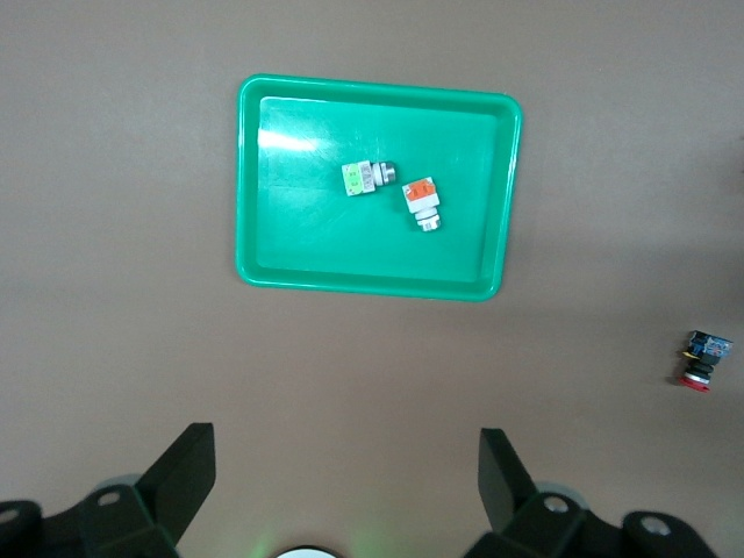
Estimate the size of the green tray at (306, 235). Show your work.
Physical span ≈ 33.5 cm
Edge pixels: (237, 178), (510, 198)
Span in the image = √((510 - 237)² + (198 - 178)²) = 274 px
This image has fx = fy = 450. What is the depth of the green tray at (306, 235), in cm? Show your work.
Depth = focal length · physical span / span in the image = 450 · 33.5 / 274 = 55.0 cm
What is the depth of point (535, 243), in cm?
59.2
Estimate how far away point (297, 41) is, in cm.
53.0
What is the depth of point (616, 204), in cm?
58.3
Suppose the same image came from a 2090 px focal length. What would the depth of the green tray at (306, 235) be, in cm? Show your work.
Depth = focal length · physical span / span in the image = 2090 · 33.5 / 274 = 255.5 cm
